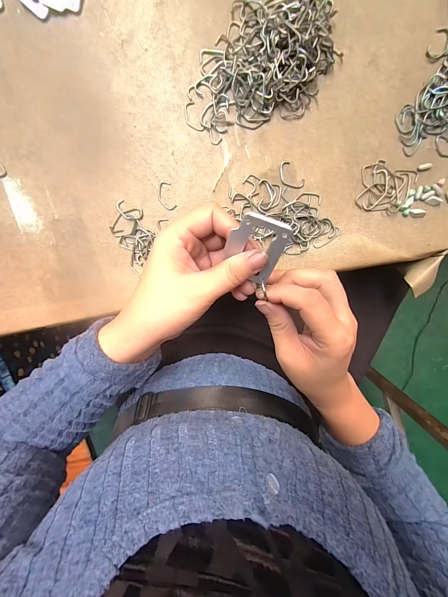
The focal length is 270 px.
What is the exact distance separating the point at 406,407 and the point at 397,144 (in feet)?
2.29

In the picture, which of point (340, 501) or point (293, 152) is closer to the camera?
point (340, 501)

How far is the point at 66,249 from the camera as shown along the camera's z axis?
31.7 centimetres

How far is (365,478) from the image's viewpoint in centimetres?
25.9

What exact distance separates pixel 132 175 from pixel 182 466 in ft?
0.94

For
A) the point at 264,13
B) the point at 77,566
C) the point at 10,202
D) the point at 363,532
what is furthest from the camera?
the point at 10,202

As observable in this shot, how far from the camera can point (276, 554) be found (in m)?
0.15

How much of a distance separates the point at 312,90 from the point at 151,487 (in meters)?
0.38

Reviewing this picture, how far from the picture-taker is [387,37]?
27.8 cm

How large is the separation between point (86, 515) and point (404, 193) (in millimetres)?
389

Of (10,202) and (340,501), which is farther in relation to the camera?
(10,202)

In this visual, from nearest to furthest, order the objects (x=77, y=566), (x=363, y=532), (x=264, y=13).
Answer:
(x=77, y=566) → (x=363, y=532) → (x=264, y=13)

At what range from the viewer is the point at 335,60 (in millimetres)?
280

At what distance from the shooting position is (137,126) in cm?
29.6

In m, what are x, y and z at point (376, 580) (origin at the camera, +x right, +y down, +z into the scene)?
(0.081, 0.150, 0.145)

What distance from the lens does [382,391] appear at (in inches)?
33.12

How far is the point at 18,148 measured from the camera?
303mm

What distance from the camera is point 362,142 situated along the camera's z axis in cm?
29.4

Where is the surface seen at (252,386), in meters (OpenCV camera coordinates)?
(0.031, 0.095, 0.297)

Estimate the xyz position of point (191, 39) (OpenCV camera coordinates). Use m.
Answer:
(-0.034, -0.267, 0.281)

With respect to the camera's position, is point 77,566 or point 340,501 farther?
point 340,501

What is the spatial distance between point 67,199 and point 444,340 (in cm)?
140.8

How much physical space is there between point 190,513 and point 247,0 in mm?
432
